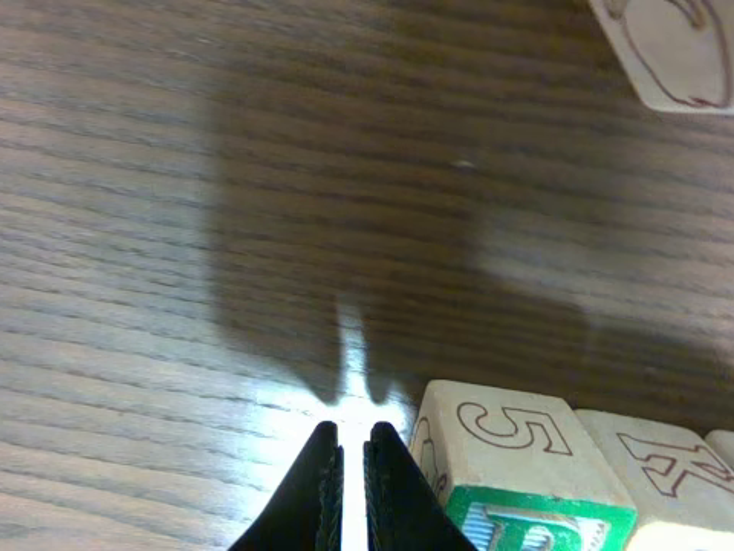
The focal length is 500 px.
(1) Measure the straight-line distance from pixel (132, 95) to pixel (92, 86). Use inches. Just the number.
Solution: 0.3
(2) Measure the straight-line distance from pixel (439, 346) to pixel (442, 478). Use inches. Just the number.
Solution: 1.1
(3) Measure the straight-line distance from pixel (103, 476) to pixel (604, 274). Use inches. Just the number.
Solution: 4.6
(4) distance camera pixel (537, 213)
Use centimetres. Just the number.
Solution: 9.2
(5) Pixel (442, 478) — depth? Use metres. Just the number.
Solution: 0.082
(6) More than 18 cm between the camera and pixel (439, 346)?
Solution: No.
